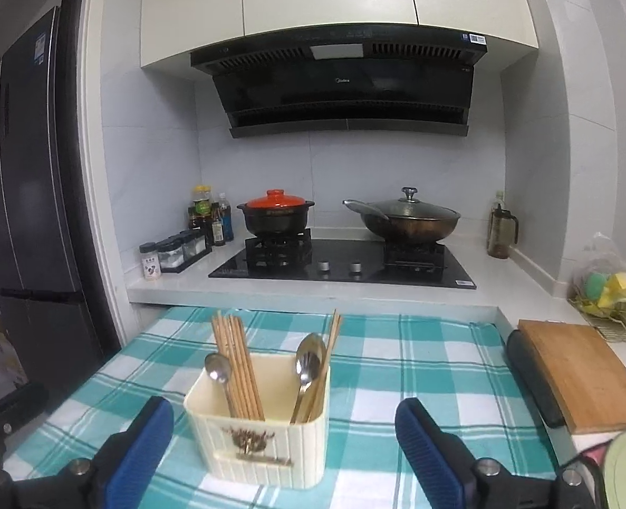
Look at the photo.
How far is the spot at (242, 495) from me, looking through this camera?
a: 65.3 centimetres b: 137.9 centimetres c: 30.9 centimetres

c

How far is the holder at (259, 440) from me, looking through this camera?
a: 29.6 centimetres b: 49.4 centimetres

a

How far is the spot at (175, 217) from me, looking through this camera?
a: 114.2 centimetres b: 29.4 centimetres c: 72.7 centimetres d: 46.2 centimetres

a

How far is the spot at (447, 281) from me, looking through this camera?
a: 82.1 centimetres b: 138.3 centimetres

a

